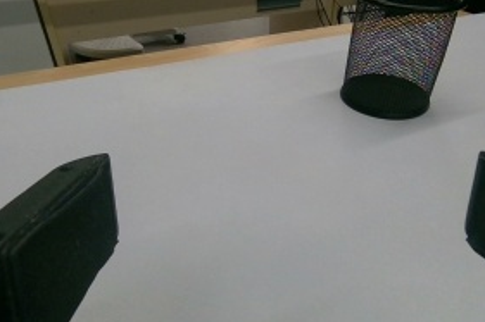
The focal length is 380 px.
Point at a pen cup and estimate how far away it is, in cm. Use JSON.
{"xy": [404, 18], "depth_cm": 28.4}
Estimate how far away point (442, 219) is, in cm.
23.3
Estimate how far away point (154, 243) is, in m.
0.217
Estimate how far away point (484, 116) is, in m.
0.339
